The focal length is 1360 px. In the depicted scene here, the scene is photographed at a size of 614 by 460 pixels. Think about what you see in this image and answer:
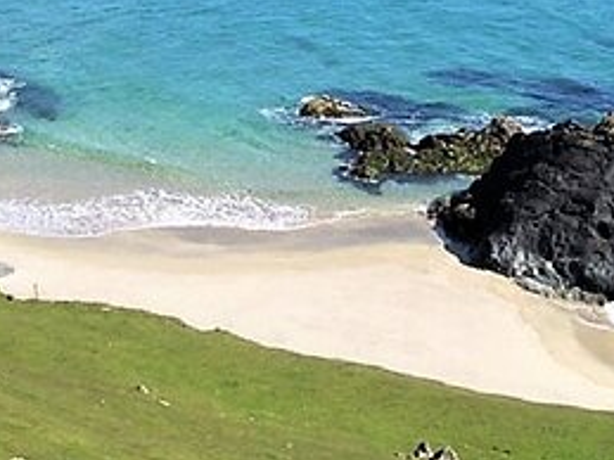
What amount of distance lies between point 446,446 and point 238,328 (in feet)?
55.9

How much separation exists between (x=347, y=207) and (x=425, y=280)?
365 inches

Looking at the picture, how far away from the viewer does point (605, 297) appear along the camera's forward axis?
212 ft

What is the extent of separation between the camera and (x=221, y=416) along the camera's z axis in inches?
1620

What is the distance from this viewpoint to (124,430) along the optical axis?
1407 inches

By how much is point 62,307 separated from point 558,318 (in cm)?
2355

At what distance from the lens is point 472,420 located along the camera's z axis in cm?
4551

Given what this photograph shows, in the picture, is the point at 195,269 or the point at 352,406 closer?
the point at 352,406

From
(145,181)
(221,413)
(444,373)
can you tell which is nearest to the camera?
(221,413)

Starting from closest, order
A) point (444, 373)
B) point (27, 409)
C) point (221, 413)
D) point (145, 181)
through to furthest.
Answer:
point (27, 409) → point (221, 413) → point (444, 373) → point (145, 181)

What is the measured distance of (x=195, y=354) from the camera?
1856 inches

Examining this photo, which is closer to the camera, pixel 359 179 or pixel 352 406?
pixel 352 406

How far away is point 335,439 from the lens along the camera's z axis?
135 feet

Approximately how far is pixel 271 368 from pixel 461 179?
30.2 m

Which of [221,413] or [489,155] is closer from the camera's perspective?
[221,413]

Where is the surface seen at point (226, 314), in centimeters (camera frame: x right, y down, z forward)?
(-346, 358, 5853)

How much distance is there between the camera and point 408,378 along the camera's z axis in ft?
162

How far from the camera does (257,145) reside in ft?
260

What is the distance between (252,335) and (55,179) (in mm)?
21403

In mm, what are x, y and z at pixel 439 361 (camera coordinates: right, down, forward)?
(5342, 5291, 56313)

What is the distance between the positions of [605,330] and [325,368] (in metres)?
18.0

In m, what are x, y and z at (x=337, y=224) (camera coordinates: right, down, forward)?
(1.55, -0.32, 69.65)

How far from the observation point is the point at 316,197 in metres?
72.5
